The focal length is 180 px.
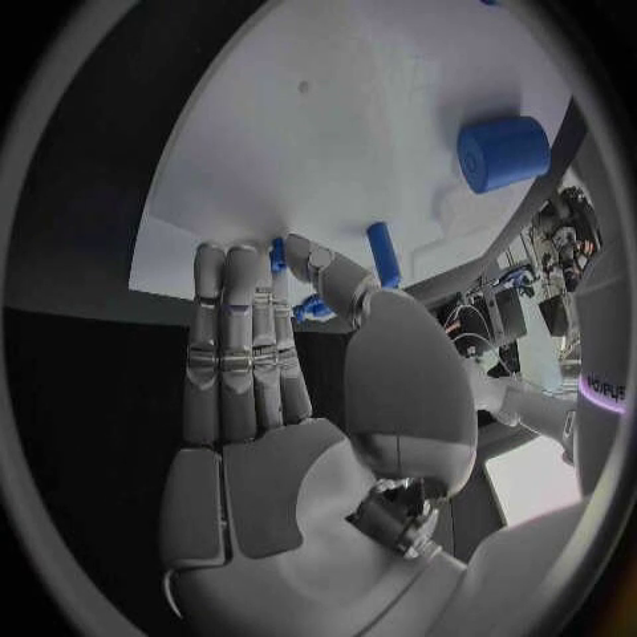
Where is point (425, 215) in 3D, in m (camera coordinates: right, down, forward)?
(0.100, -0.073, 0.134)

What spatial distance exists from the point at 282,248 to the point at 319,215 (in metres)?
0.03

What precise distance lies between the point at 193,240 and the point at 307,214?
0.267 ft

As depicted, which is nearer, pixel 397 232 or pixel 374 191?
pixel 374 191

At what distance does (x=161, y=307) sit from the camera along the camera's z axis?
0.19 meters

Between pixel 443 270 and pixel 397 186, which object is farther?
pixel 443 270

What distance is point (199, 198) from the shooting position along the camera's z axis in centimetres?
7.2

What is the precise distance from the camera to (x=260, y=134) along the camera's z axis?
5.7 centimetres

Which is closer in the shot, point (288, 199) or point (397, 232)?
point (288, 199)

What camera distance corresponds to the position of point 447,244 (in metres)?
0.18

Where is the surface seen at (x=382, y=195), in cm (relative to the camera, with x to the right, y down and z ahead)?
(4.7, -6.7, 10.8)

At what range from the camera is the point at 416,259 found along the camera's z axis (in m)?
0.22

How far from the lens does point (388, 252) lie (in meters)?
0.12

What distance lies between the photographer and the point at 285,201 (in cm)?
9.4

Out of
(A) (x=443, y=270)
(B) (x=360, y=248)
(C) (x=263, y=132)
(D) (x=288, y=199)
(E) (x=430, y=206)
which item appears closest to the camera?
(C) (x=263, y=132)

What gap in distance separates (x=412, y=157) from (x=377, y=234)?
49 mm

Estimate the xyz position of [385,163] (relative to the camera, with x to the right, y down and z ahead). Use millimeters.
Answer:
(41, -71, 85)

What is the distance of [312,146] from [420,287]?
39.4 centimetres

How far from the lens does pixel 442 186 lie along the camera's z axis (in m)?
0.10

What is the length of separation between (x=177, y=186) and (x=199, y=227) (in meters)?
0.03

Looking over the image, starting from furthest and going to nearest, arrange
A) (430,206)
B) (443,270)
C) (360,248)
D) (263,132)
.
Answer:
1. (443,270)
2. (360,248)
3. (430,206)
4. (263,132)

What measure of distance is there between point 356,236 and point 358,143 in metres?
0.08

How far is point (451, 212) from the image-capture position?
13.1cm
